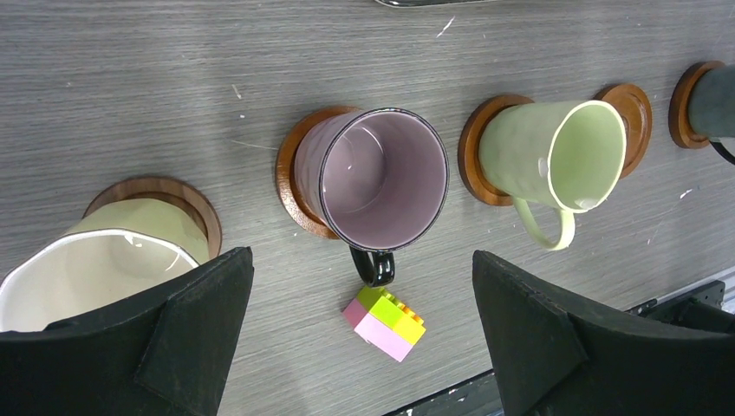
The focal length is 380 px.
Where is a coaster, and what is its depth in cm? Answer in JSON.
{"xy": [481, 188], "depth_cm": 36.5}
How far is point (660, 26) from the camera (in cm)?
42.8
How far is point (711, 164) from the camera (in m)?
0.529
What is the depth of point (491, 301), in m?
0.127
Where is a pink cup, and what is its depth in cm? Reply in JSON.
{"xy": [371, 168], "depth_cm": 31.4}
